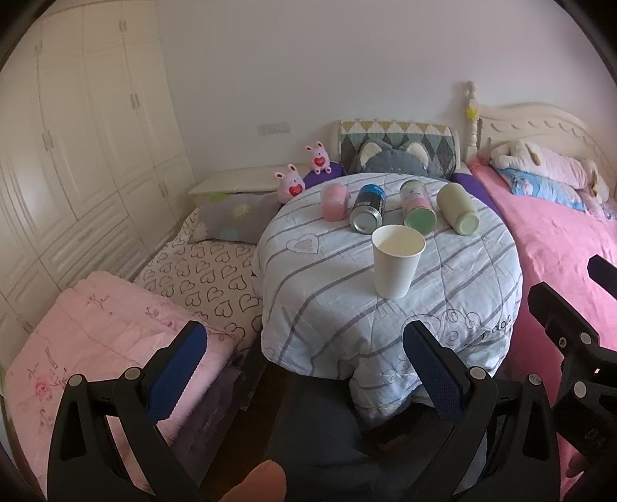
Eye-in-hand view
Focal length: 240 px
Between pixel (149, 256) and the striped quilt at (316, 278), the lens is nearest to the striped quilt at (316, 278).
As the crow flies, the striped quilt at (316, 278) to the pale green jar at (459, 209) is 31.4 centimetres.
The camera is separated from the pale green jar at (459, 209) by 39.0 centimetres.
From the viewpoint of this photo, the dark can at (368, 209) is 42.6 centimetres away.
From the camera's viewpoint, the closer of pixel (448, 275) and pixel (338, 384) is pixel (448, 275).
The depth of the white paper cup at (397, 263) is 27.5 centimetres.
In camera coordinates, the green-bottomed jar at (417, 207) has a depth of 40.2 centimetres.
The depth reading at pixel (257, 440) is 72.0 centimetres.
